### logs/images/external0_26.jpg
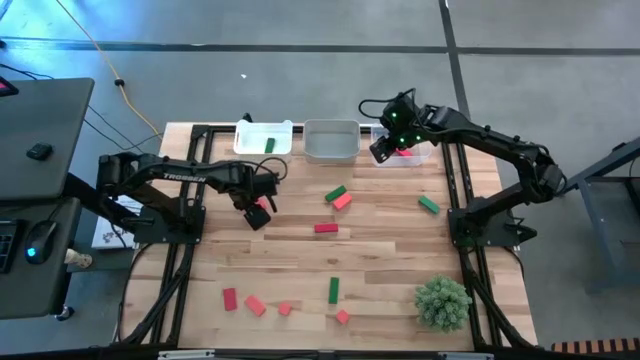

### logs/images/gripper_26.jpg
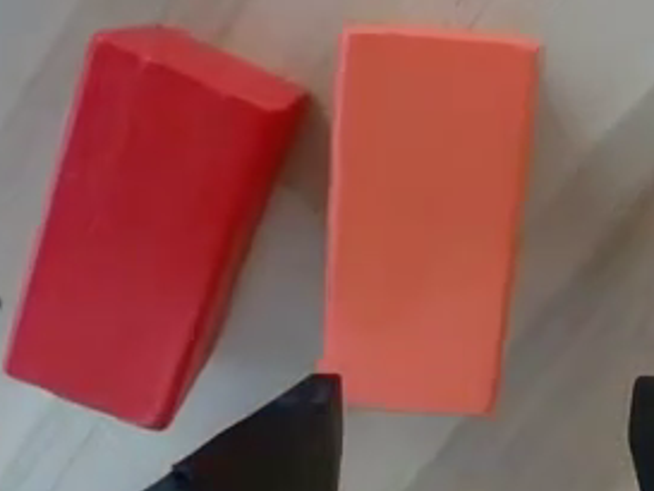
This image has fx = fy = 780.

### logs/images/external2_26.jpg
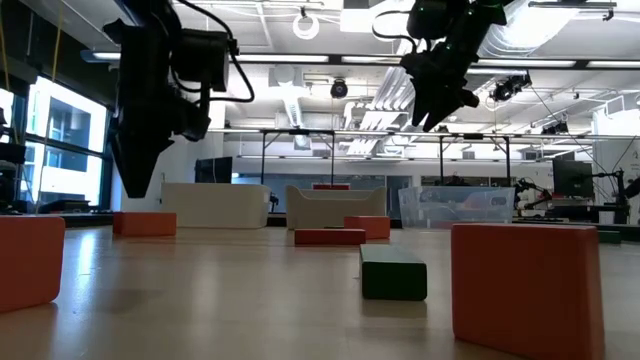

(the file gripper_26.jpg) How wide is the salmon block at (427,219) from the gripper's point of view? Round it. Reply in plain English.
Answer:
roughly 3 centimeters
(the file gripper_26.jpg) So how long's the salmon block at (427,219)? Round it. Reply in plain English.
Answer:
Estimated 6 centimeters.
